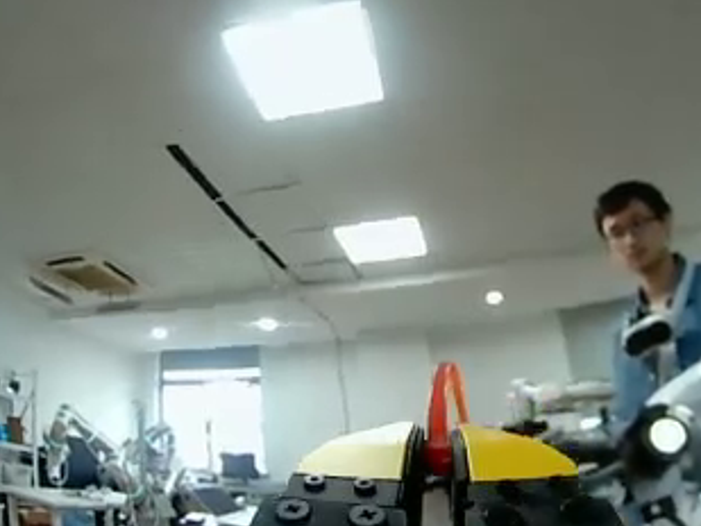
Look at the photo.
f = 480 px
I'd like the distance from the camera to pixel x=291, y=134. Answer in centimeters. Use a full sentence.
Seen from the camera, pixel x=291, y=134 lies at a depth of 239.0 cm.
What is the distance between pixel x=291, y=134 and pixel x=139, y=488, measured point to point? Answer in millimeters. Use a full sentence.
Pixel x=291, y=134 and pixel x=139, y=488 sit about 2229 mm from each other.
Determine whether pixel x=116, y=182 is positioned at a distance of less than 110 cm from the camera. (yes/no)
no
